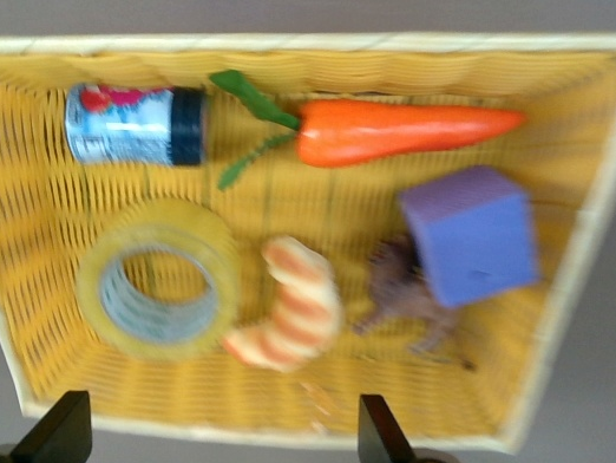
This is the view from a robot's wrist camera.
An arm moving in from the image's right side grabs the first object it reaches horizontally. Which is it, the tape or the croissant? the croissant
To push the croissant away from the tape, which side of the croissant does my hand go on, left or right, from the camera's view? left
